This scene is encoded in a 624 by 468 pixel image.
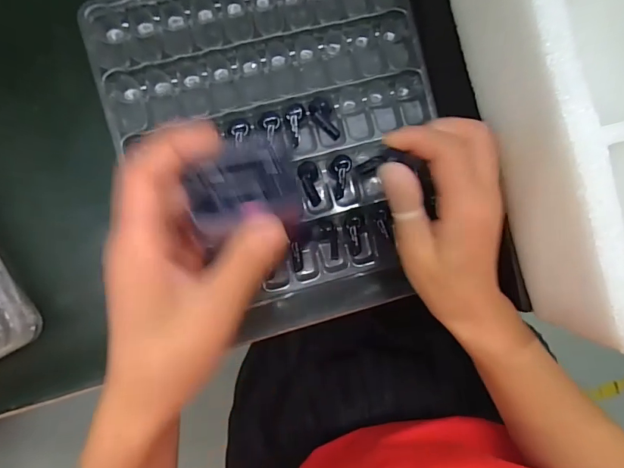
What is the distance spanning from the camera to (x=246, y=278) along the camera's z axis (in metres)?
0.229

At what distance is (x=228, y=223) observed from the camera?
22.7 centimetres

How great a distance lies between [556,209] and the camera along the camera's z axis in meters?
0.231

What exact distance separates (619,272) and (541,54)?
0.119m

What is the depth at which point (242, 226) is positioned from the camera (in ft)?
0.748

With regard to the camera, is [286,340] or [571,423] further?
[286,340]

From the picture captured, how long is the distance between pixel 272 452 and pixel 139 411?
0.803 feet

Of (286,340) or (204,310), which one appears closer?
(204,310)

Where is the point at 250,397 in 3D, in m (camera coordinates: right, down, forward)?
(-0.066, 0.177, 0.474)

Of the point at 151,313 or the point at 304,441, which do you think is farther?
the point at 304,441

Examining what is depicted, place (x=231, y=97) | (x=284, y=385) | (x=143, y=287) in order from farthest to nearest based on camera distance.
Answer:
(x=284, y=385) > (x=231, y=97) > (x=143, y=287)

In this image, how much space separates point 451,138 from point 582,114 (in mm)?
70

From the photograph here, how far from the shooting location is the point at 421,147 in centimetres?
25.3

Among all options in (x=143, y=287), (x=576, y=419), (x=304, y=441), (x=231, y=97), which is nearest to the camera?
(x=143, y=287)

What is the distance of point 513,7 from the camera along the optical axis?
0.217 meters

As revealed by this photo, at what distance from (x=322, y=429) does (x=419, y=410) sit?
0.307ft

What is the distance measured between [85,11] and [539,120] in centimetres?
32.7

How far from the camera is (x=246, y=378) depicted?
49.6 centimetres

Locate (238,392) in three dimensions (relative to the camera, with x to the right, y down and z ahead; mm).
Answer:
(-82, 178, 492)

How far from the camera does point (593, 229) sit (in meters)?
0.208

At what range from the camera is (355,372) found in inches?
17.29

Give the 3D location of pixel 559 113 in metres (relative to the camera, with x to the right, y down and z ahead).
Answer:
(0.126, -0.061, 0.208)

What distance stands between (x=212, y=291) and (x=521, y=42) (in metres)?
0.207
